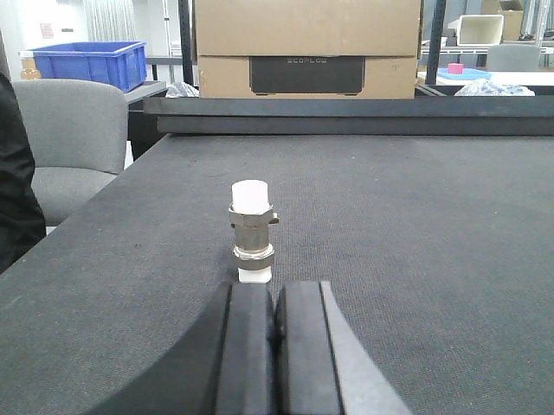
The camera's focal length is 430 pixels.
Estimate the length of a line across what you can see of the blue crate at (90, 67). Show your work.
Real size: about 41.8 cm
Edges: (37, 68), (146, 66)
Size in the image = sqrt((146 - 37)^2 + (68 - 66)^2) = 109 px
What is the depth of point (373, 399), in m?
0.07
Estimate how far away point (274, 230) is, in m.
0.50
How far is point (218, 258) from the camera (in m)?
0.44
